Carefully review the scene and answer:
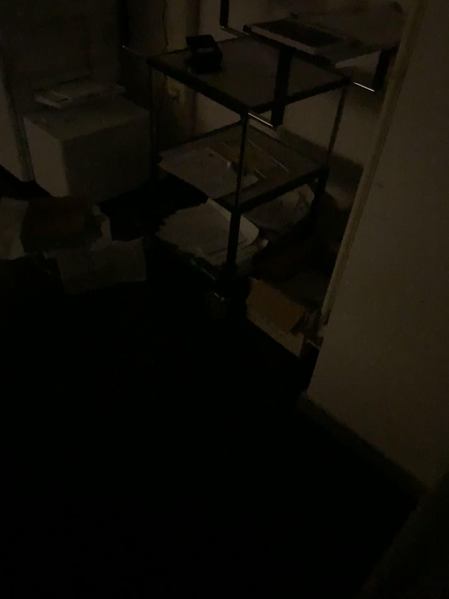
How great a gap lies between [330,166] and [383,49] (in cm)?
84

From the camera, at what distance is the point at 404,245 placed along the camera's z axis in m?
1.18

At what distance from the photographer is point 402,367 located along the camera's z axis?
53.6 inches

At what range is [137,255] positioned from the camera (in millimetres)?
2334

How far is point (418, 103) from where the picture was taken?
1.01 meters

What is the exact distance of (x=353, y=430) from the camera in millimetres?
1657

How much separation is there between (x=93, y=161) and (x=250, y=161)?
0.92 m

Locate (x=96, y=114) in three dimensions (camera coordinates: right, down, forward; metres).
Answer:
(-0.64, -0.89, 2.49)

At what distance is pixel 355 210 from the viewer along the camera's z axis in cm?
131

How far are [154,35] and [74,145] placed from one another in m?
0.75

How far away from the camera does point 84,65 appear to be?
256 centimetres

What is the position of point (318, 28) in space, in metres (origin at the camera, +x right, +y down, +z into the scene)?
(0.26, -0.73, 1.38)

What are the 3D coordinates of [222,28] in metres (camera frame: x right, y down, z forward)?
(-0.01, -1.22, 2.30)

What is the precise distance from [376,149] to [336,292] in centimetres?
42

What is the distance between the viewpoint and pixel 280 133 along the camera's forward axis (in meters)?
2.12

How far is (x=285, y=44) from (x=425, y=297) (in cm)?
71

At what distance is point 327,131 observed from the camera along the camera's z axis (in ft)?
7.00
